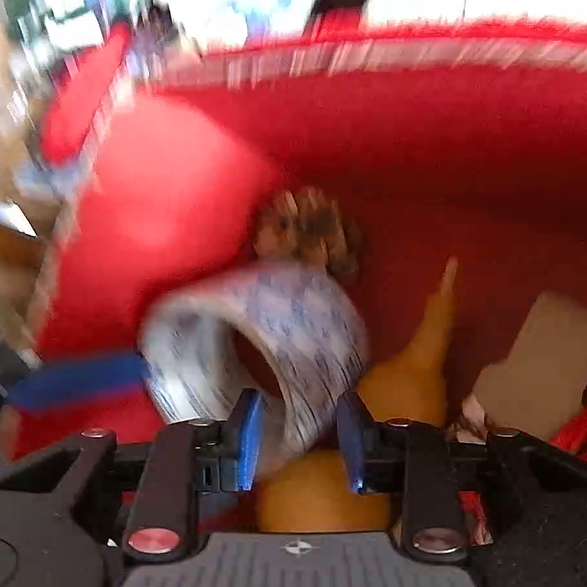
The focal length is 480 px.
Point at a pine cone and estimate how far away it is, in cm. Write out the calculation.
Location: (305, 227)
Endpoints: (260, 214), (360, 242)
Size in the image = √((360 - 260)² + (242 - 214)²) = 104 px
Actual size ≈ 5.1 cm
Distance from the camera = focal length · actual size / size in the image = 480 · 5.1 / 104 = 23.5 cm
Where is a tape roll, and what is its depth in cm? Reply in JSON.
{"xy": [298, 318], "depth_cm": 17.4}
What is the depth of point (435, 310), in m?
0.179
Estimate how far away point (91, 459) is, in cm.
7.4
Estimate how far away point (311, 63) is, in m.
0.118
